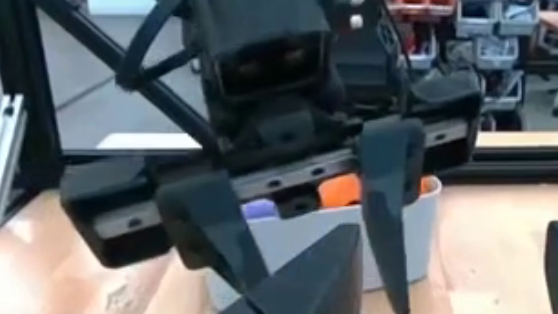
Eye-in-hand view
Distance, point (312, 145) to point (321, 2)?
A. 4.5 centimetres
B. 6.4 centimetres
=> B
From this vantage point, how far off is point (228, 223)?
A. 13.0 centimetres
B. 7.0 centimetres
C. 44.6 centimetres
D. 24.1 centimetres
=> D
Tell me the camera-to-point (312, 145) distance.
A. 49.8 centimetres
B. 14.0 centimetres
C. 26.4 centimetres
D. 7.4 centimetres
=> C
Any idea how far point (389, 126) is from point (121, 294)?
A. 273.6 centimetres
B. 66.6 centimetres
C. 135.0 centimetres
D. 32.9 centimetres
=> D
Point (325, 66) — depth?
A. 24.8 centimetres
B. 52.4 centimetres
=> A
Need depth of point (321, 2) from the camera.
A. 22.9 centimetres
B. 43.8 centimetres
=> A
